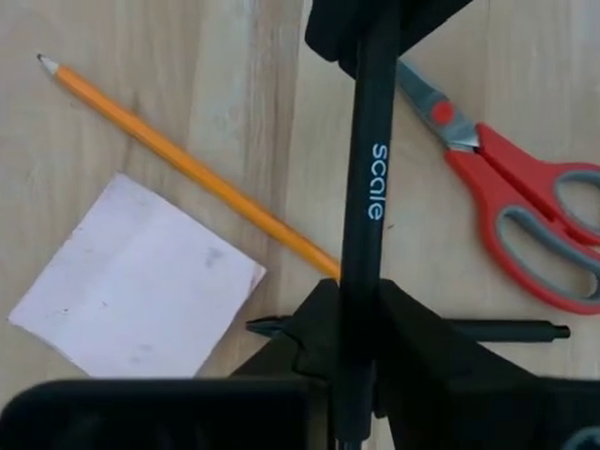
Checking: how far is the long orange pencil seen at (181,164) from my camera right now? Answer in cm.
About 17.7 cm

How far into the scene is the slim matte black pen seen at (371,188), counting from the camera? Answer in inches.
About 3.7 in

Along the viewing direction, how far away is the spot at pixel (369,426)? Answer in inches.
About 3.8 in

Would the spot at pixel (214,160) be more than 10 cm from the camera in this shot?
Yes

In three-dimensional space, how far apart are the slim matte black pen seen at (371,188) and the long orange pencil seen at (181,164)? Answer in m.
About 0.108 m

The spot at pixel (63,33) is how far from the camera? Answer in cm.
About 18.5 cm

